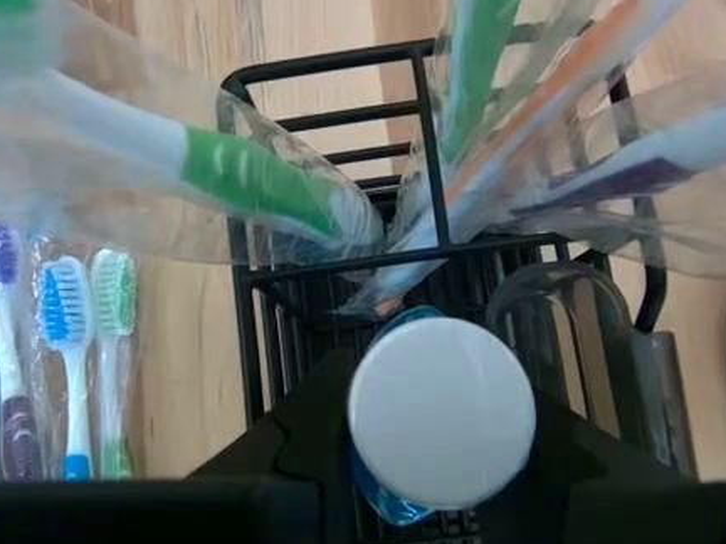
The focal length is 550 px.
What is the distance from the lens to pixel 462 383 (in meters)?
0.071

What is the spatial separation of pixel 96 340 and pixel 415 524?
117 millimetres

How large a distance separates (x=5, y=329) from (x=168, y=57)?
0.392 ft

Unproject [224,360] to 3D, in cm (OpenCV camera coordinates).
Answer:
(-4.9, 3.1, 19.3)

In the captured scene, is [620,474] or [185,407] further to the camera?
[185,407]

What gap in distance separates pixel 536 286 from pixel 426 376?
0.178 ft

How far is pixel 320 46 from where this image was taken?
217mm

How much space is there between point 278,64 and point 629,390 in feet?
0.289

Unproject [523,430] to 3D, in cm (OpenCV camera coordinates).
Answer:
(2.0, 2.0, 6.9)

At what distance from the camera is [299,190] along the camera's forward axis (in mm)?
100

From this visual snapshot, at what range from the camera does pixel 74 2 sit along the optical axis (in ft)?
0.733

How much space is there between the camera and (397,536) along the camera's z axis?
16.5 cm

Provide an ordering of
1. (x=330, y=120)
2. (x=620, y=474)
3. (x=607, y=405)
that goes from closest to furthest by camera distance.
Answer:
(x=620, y=474)
(x=607, y=405)
(x=330, y=120)

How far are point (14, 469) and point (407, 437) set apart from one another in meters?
0.161

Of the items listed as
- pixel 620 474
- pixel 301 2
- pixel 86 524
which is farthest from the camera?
pixel 301 2

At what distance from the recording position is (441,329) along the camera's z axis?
0.073m

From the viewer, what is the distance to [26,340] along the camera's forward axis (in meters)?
0.178

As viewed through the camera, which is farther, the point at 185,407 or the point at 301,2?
the point at 301,2

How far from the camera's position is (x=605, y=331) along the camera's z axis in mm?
104

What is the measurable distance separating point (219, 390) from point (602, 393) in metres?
0.131

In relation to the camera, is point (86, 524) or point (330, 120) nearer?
point (86, 524)

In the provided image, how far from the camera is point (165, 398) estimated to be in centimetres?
19.1

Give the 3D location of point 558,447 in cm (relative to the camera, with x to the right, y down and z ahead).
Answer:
(2.4, 2.1, 6.6)
